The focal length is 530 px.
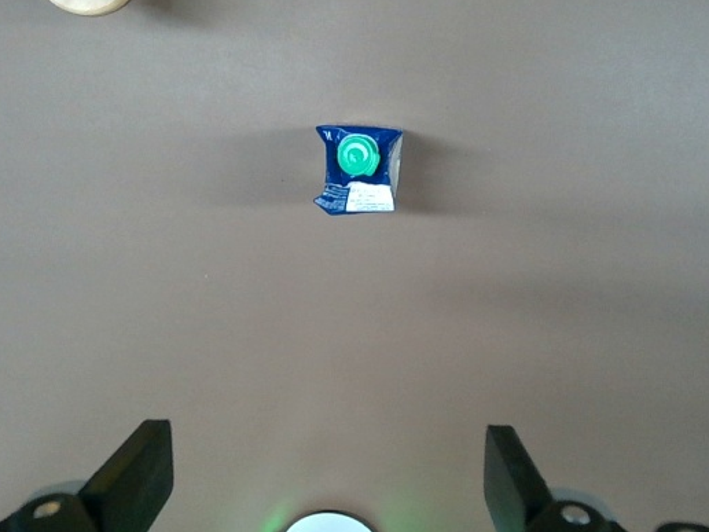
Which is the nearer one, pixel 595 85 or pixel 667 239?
pixel 595 85

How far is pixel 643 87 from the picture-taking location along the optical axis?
0.58m

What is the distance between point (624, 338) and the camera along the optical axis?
0.65 m

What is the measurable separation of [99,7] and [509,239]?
0.53m

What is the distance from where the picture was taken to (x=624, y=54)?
571 mm

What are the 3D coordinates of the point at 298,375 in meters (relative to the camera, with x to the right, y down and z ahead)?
(-0.072, 0.143, 0.699)

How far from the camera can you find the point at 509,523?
126mm

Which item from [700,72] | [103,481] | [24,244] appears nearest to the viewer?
[103,481]

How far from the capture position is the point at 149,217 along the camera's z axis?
65.8cm

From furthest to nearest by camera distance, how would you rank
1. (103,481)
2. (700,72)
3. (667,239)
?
(667,239)
(700,72)
(103,481)

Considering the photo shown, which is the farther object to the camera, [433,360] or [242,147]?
[433,360]

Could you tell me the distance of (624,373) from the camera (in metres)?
0.67

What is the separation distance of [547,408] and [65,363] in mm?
640

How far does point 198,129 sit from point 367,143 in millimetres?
291

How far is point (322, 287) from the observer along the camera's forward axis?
66.5cm

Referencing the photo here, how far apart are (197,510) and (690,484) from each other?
0.68 meters

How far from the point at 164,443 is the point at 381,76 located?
1.728 ft

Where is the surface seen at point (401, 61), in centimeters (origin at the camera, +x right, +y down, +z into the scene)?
(5.3, -23.0, 59.0)

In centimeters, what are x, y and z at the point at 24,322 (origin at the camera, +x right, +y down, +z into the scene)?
(-43.6, 7.4, 70.6)

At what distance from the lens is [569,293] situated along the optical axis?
64.5 cm

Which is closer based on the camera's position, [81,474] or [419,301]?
[419,301]

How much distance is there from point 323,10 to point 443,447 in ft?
1.84

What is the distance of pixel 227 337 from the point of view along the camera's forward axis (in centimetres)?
69.2
